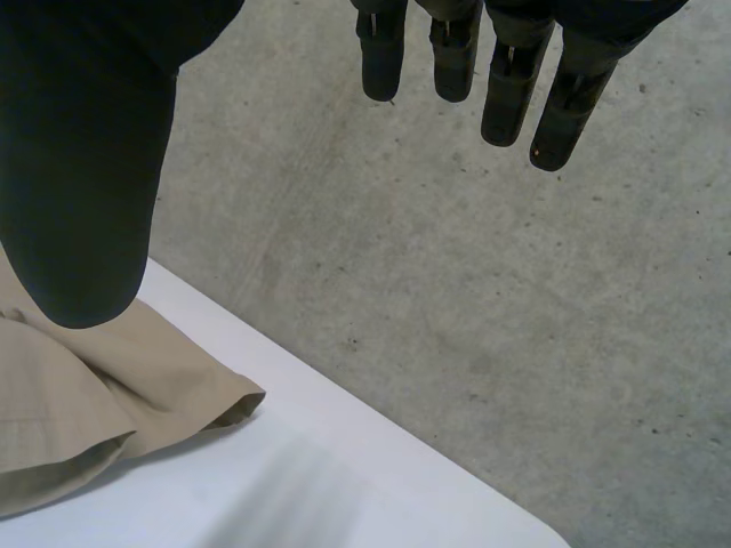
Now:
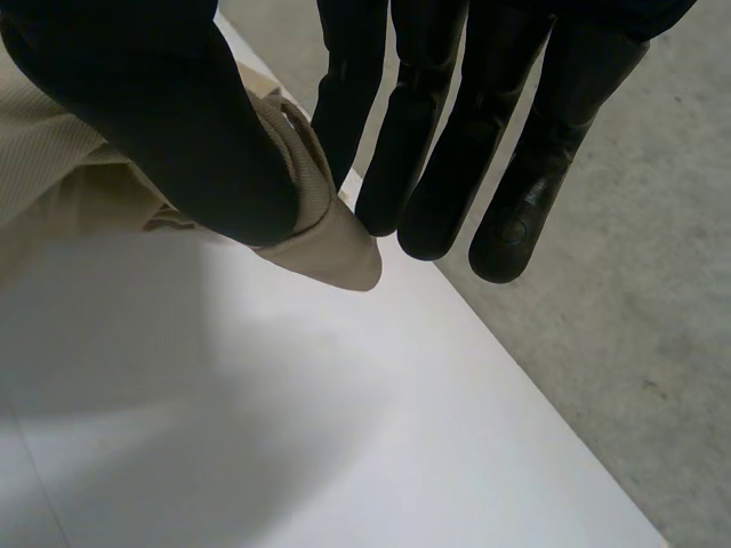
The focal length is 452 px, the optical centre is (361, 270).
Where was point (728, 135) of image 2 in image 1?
[462, 205]
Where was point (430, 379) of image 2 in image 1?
[297, 477]
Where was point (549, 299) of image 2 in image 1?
[386, 354]
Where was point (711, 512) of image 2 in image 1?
[539, 473]
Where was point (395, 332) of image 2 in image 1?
[260, 450]
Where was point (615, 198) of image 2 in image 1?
[405, 265]
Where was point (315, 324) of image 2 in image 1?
[186, 484]
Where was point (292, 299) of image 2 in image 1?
[161, 471]
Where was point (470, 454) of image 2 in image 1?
[341, 527]
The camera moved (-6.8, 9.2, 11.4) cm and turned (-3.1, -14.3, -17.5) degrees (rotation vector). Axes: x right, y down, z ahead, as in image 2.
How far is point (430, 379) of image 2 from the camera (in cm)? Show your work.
In image 1: (297, 477)
Lens distortion: small
With the camera's turn undone = (297, 477) rotated by (3.1, 14.3, 17.5) degrees = (355, 434)
Parallax in x = 355 - 430 = -75 px
Pixels from centre = 355 - 361 = -6 px
Depth = (focal length × move right - pixels from centre × move ahead) / parallax = (452 × (-6.8) - (-6) × 11.4) / (-75) = (-3073.6 - (-68.4)) / (-75) = -3005.2 / (-75) = 40.1 cm
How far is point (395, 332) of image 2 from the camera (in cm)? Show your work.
In image 1: (260, 450)
Lens distortion: small
With the camera's turn undone = (260, 450) rotated by (3.1, 14.3, 17.5) degrees = (331, 397)
Parallax in y = 397 - 332 = 65 px
Pixels from centre = 397 - 270 = 127 px
Depth = (focal length × move down - pixels from centre × move ahead) / parallax = (452 × 9.2 - 127 × 11.4) / 65 = (4158.4 - 1447.8) / 65 = 2710.6 / 65 = 41.7 cm
